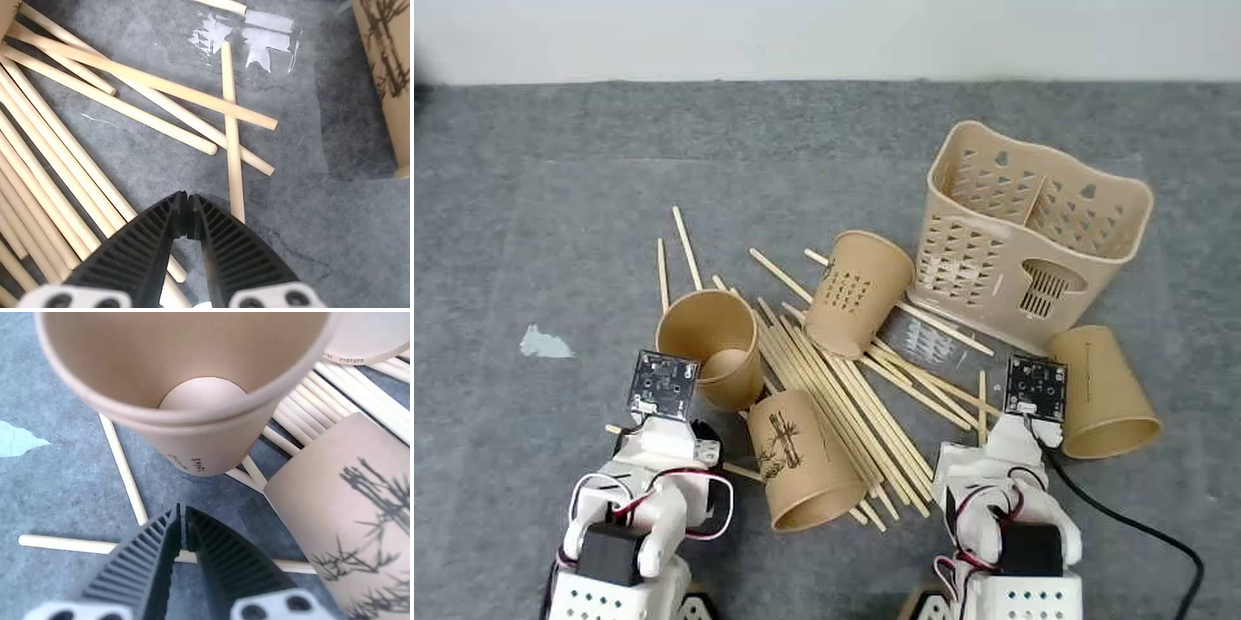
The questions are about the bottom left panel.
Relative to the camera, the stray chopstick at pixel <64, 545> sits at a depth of 0.16 m.
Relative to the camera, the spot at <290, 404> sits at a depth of 0.16 m.
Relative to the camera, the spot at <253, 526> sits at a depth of 0.16 m.
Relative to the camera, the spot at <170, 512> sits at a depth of 0.13 m.
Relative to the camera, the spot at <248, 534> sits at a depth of 0.16 m.
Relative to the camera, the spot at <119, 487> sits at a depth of 0.17 m.
